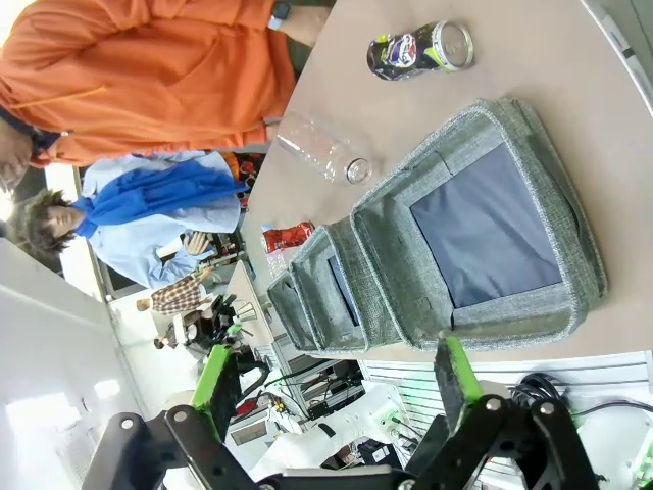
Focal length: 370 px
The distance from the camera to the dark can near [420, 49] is 34.5cm.
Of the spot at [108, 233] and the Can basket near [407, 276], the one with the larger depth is the spot at [108, 233].
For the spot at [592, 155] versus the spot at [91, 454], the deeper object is the spot at [91, 454].
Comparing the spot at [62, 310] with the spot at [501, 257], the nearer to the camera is the spot at [501, 257].
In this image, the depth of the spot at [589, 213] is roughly 29.1cm.
